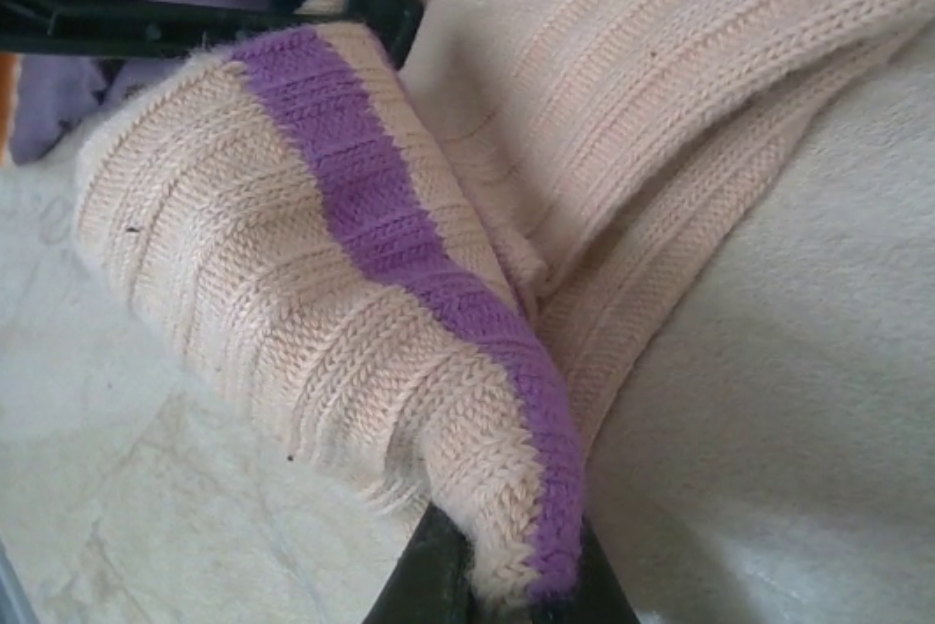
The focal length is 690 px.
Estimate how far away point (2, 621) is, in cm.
27.8
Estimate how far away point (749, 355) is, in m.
0.09
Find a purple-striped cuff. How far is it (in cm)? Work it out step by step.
Position in the image: (412, 253)
Edges: (238, 405), (496, 258)
Size in pixels = sqrt((496 - 238)^2 + (405 - 258)^2) = 297 px
Real size: about 3.8 cm
Distance from the camera = focal length * real size / size in pixels = 690 * 3.8 / 297 = 8.8 cm
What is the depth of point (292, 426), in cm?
8.0
